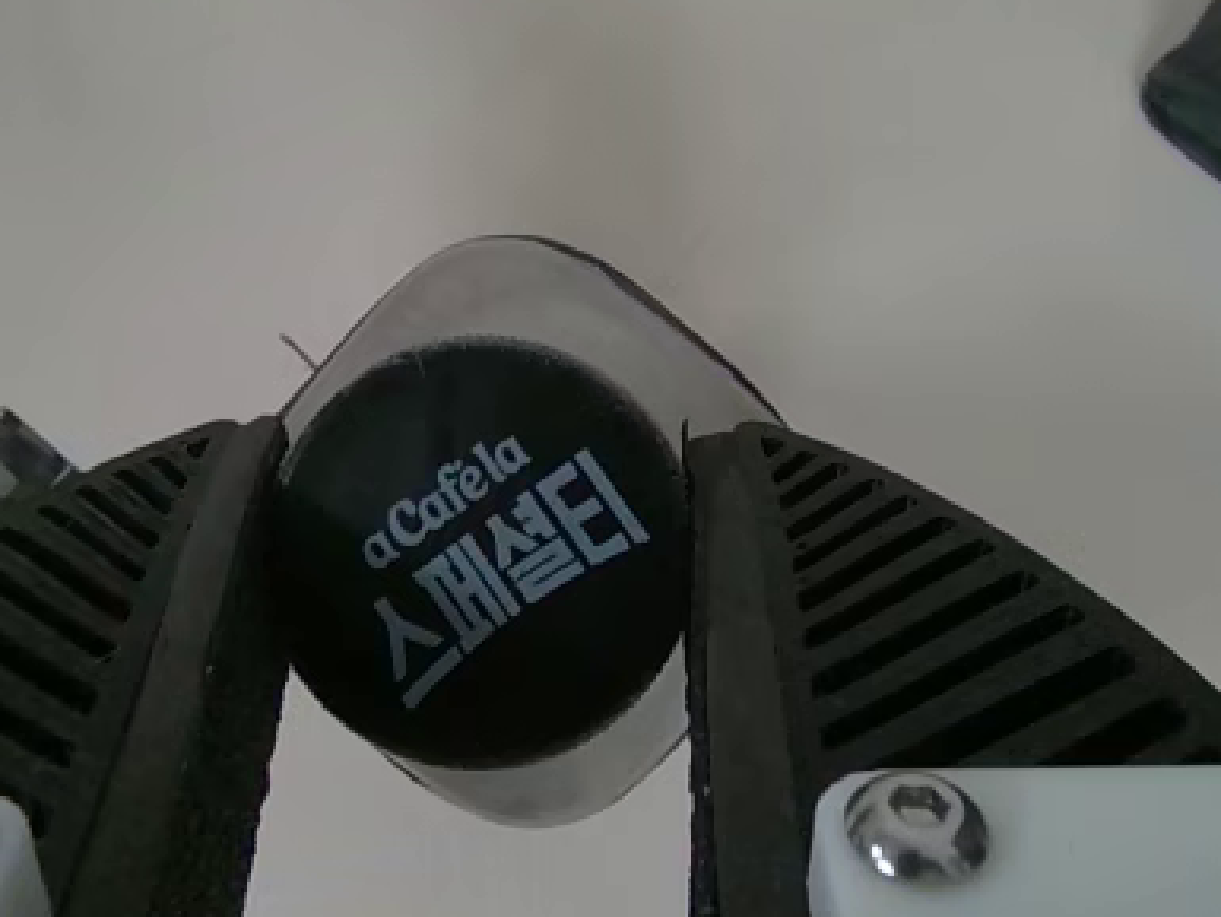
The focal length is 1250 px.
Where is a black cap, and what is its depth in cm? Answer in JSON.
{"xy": [483, 512], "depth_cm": 10.8}
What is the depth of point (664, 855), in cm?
29.2
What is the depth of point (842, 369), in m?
0.306
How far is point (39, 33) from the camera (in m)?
0.311
